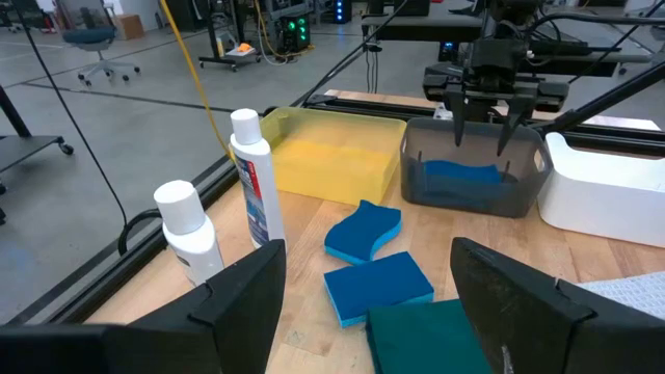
Operator: Farther from the gripper's fingertips: the blue sponge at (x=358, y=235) or the green cloth at (x=421, y=337)?
Robot: blue sponge
Operator: Would a person carrying the blue sponge over to the labelled bottle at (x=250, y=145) have to move it toward the right or the left side of the photo?
Robot: left
Operator: To put the blue sponge at the labelled bottle, which way in the frame must it move? Answer with up or down.
Robot: up
Operator: After a forward step of 10 cm, would the gripper's fingertips sit short of the labelled bottle? True or false?
Robot: true
